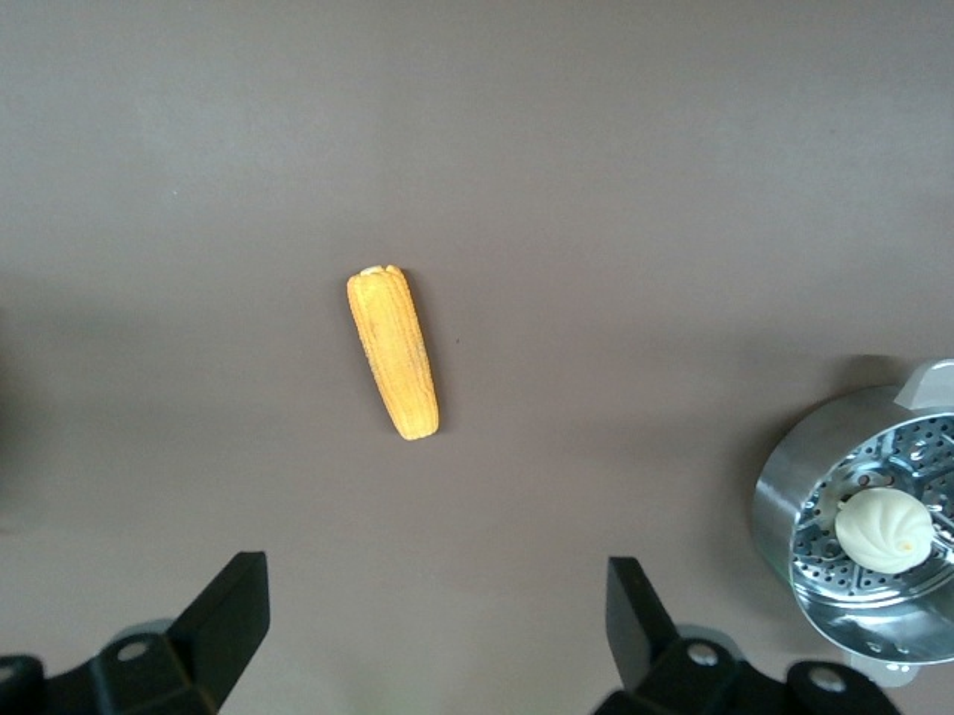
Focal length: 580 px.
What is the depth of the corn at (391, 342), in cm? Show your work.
Physical size ≈ 15.5 cm
Edge pixels: (371, 267), (417, 437)
Apparent size = √((417 - 371)² + (437 - 267)²) = 176 px
Distance from the camera = focal length · physical size / apparent size = 580 · 15.5 / 176 = 51.1 cm
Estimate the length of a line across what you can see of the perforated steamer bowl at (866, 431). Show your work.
Physical size ≈ 23.5 cm
Edge pixels: (853, 393), (853, 653)
Apparent size = 653 - 393 = 260 px
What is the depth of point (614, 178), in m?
0.487
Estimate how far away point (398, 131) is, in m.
0.481
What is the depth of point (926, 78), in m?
0.462
